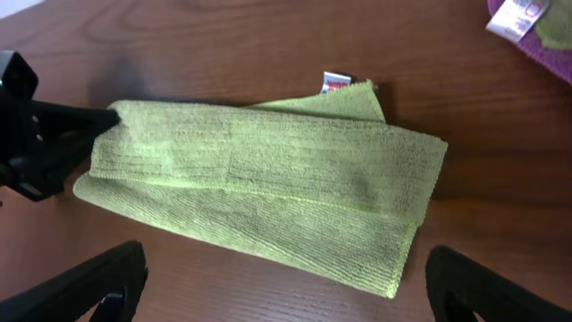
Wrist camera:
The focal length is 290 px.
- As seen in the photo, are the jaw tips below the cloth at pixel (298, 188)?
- Yes
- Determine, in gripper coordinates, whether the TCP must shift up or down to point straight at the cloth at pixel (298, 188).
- Down
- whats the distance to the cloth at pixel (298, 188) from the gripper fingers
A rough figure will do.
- Approximately 0.11 m
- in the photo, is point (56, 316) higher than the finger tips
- No
